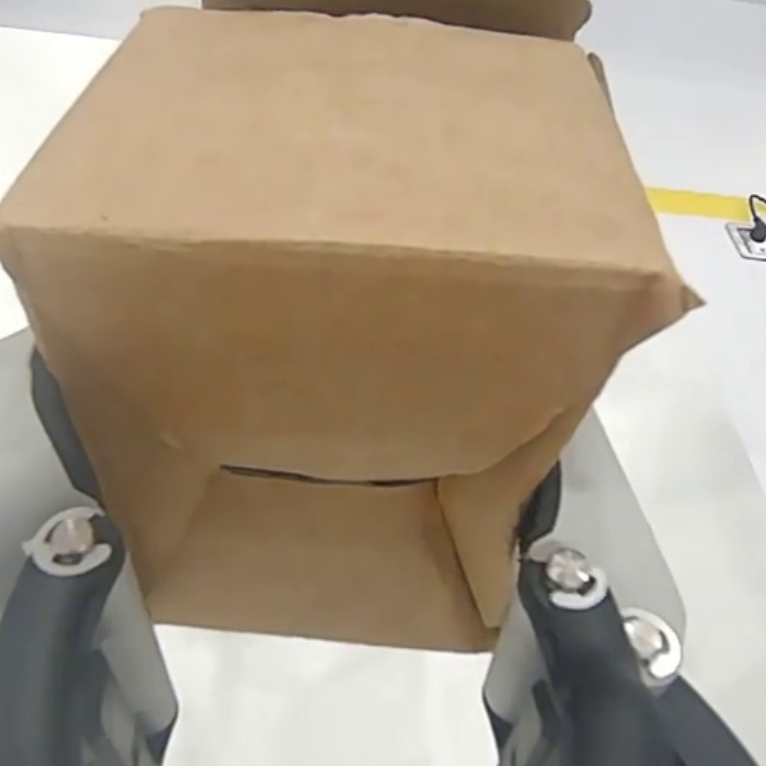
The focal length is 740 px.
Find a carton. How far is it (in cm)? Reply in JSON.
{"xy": [321, 181], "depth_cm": 8.5}
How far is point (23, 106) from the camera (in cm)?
54.5
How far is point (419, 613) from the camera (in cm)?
12.4
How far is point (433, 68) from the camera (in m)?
0.11
